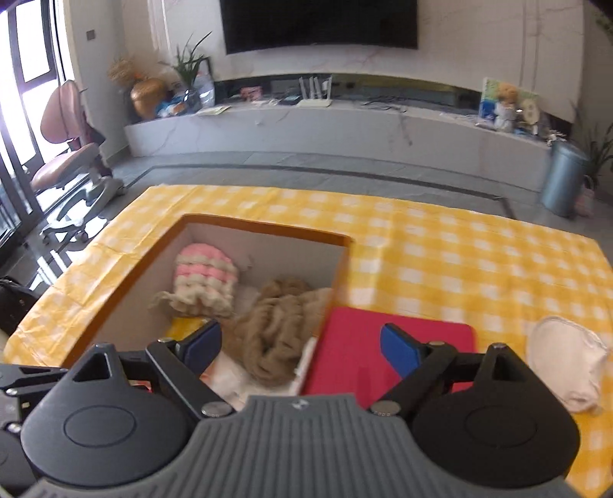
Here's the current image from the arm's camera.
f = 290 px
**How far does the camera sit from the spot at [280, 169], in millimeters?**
1438 mm

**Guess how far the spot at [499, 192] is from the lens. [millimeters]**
1203 mm

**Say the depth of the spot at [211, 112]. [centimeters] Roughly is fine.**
152 cm

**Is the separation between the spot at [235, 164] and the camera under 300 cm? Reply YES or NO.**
YES

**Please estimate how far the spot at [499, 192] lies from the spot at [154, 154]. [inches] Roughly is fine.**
89 in

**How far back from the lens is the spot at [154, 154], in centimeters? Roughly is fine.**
185 cm

